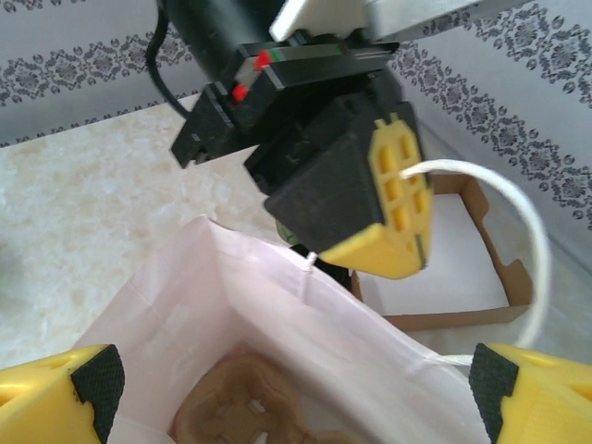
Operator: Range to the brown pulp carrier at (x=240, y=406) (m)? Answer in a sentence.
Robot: It's roughly 0.373 meters from the lens.
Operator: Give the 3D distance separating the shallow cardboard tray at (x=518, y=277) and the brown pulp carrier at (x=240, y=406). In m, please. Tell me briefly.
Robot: ~0.363 meters
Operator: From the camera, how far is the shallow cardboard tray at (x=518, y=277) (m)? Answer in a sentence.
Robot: The depth is 0.448 meters.
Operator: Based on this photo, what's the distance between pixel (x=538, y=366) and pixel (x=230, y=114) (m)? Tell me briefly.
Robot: Close to 0.110 meters.
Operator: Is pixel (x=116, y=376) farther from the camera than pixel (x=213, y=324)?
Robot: No
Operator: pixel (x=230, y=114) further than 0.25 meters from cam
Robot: No
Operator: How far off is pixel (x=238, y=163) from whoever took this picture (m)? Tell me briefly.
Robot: Close to 0.600 meters.
